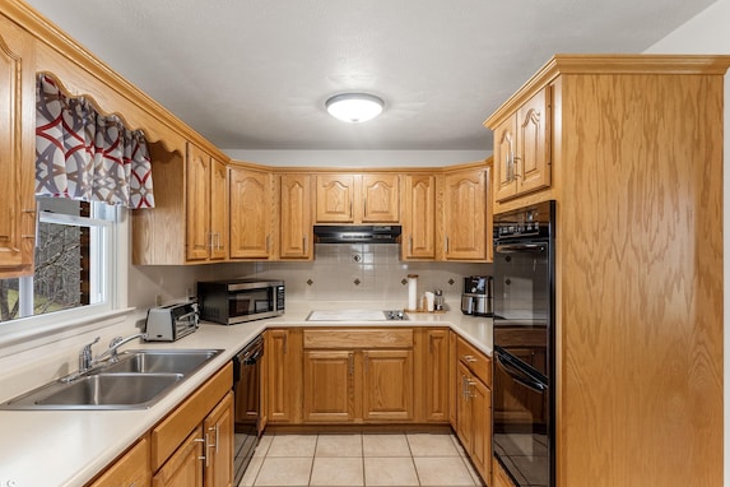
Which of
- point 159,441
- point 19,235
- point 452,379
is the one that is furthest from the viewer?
point 452,379

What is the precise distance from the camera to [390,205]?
3.56m

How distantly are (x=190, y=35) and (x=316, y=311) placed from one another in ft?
8.13

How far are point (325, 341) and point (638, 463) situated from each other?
2079 mm

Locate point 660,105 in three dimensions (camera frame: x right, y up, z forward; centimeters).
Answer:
(112, 52, 158)

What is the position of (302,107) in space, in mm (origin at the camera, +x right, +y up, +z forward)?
(-411, 890, 2694)

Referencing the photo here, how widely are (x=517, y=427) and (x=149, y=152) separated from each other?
8.34 feet

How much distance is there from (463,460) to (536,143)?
2186mm

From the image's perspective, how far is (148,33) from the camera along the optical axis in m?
1.78

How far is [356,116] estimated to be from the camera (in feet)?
8.47

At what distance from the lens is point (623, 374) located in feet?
5.23

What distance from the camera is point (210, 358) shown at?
7.04 ft

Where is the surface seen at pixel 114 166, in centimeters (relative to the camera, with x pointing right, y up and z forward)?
(-130, 40, 211)

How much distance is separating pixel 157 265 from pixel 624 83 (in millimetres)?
2811

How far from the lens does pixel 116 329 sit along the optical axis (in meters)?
2.37

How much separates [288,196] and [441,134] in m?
1.37

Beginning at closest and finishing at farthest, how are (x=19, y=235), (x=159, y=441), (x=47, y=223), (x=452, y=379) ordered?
(x=19, y=235) → (x=159, y=441) → (x=47, y=223) → (x=452, y=379)

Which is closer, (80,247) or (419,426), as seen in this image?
(80,247)

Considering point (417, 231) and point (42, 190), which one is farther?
point (417, 231)

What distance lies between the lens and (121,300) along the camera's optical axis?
8.02 feet

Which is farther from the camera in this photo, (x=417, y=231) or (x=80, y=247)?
(x=417, y=231)

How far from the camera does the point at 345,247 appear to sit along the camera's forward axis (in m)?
3.87

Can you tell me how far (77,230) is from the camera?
2206 mm
